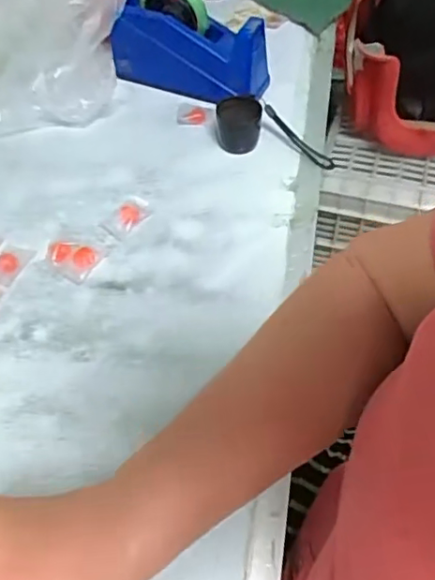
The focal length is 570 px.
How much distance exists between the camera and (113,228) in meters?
0.610

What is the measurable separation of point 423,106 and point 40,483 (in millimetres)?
750

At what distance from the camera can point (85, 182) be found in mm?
660

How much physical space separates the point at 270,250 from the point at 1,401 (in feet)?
0.968

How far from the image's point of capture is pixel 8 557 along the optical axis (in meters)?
0.206

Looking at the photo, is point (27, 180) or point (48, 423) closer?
point (48, 423)

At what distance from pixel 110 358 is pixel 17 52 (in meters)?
0.456

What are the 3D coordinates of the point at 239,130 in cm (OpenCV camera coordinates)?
(2.6, -19.0, 67.4)

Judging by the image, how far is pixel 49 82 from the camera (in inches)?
26.77

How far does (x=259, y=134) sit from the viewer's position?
685 mm

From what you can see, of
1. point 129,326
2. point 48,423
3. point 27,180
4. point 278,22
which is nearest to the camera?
point 48,423

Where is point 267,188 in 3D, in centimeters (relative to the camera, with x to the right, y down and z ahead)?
(5.7, -11.6, 64.7)

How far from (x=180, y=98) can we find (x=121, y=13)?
0.403 feet

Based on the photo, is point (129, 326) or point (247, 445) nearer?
point (247, 445)

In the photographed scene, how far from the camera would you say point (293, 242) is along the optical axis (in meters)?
0.597

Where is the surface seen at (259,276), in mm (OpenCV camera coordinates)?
(42, -13, 568)

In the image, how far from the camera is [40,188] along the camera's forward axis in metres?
0.649

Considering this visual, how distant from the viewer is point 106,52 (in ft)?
2.409

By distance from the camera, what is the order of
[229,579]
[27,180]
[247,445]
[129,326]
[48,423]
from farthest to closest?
1. [27,180]
2. [129,326]
3. [48,423]
4. [229,579]
5. [247,445]

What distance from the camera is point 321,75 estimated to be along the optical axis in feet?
2.546

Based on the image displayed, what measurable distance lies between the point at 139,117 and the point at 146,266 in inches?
9.22

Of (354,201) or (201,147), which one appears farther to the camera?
(354,201)

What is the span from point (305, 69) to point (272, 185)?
0.235m
